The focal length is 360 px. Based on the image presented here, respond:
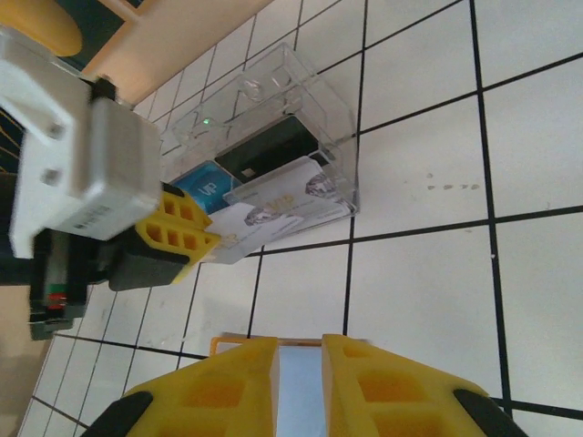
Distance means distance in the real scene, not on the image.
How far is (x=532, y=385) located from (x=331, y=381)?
161mm

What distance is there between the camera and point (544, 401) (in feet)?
0.560

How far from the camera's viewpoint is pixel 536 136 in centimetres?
21.6

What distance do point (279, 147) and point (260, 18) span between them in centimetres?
35.1

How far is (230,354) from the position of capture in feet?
0.258

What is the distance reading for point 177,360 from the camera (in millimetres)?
371

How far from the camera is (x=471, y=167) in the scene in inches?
9.30

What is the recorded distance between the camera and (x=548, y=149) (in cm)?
20.9

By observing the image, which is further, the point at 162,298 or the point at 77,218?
the point at 162,298

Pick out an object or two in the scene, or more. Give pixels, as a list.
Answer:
- clear plastic rectangular box (273,105)

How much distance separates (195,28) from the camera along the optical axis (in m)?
0.635

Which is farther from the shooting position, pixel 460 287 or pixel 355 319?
pixel 355 319

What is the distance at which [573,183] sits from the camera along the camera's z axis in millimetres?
195

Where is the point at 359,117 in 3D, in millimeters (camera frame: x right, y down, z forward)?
(61, -94, 322)

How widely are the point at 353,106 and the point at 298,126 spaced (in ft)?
0.305

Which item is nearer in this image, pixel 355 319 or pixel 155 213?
pixel 155 213

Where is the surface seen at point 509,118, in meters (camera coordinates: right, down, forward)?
(0.142, -0.067, 0.231)

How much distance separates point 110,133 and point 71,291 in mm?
76
